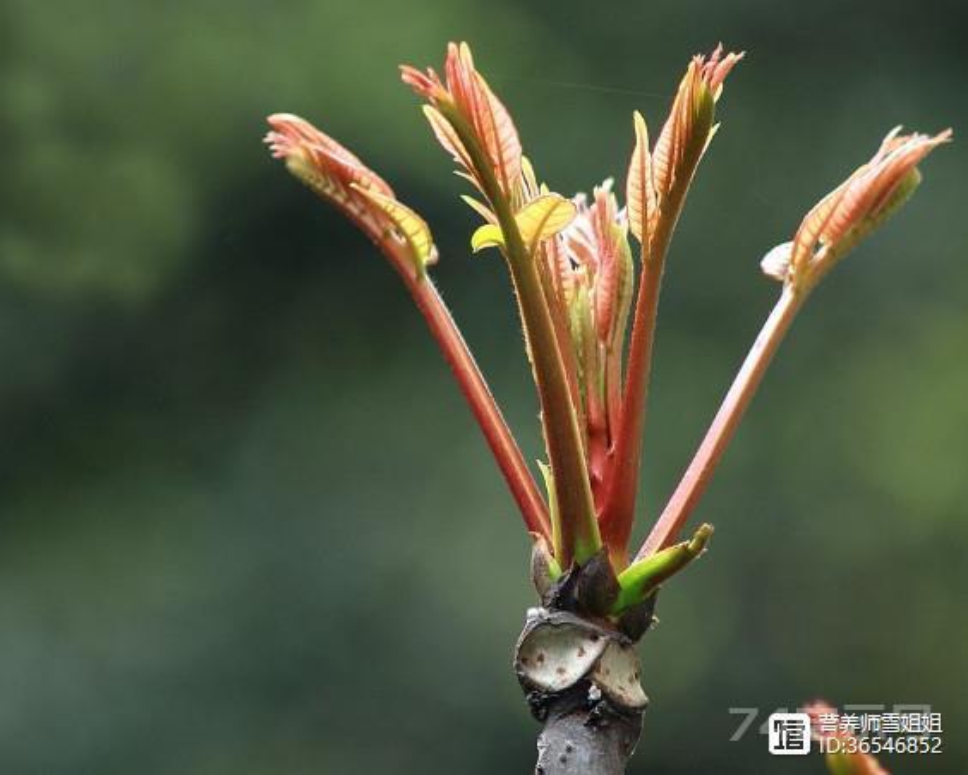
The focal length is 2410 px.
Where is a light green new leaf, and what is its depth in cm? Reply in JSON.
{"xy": [658, 570], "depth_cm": 36.2}
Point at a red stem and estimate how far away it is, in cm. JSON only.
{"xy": [476, 395], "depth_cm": 38.5}
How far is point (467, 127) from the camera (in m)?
0.354
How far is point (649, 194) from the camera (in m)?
0.387
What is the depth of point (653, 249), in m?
0.375
